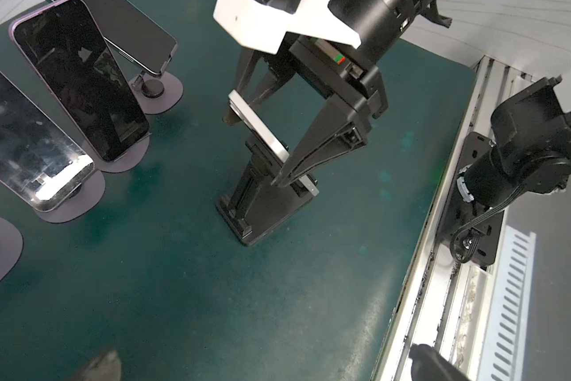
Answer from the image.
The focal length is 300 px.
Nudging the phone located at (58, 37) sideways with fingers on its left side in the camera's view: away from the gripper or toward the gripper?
toward the gripper

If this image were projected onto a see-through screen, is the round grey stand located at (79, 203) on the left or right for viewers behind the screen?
right

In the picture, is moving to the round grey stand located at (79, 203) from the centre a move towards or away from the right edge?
away from

